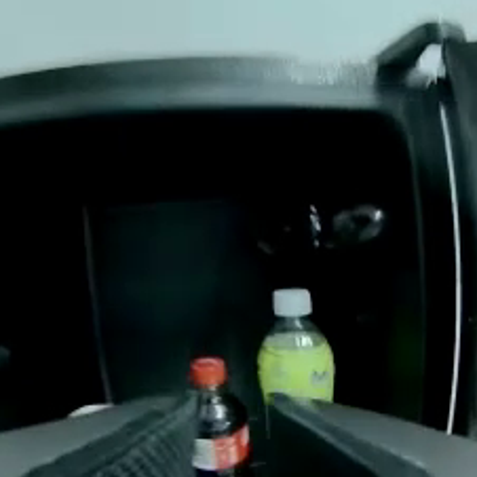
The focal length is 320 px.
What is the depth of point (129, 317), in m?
0.459
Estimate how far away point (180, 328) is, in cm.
47.1
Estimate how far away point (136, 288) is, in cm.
46.1
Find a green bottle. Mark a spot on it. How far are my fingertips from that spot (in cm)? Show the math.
Where the fingertips would meet: pixel (210, 388), depth ~ 10.7 cm
Green bottle: pixel (294, 351), depth ~ 23.6 cm
Forward = object depth - fingertip depth = 23.6 - 10.7 = 12.9 cm
Right of the fingertips ~ 5.7 cm
Down from the fingertips ~ 3.4 cm
Total distance = sqrt(forward**2 + right**2 + down**2) = sqrt(12.9**2 + 5.7**2 + 3.4**2) = 14.5 cm
